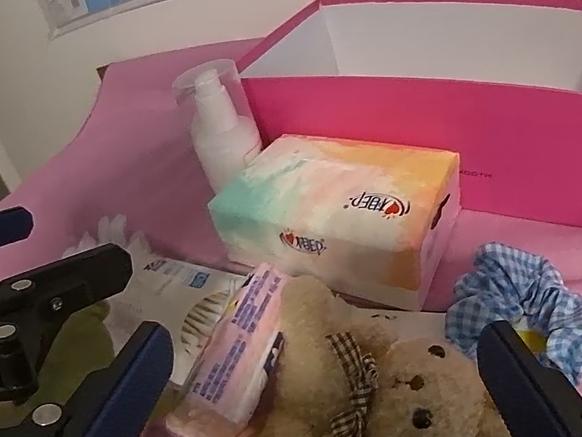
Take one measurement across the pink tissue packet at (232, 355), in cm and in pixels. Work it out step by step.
Actual size ~ 2.5 cm
Edge pixels: (208, 342), (268, 374)
Apparent size = sqrt((268 - 208)**2 + (374 - 342)**2) = 68 px
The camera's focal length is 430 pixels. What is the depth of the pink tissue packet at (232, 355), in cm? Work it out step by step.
Distance = focal length * actual size / apparent size = 430 * 2.5 / 68 = 15.8 cm
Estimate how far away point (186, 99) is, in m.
0.250
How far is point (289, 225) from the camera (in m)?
0.218
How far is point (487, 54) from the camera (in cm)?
35.4
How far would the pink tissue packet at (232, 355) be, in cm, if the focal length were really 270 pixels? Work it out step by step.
Distance = focal length * actual size / apparent size = 270 * 2.5 / 68 = 9.9 cm
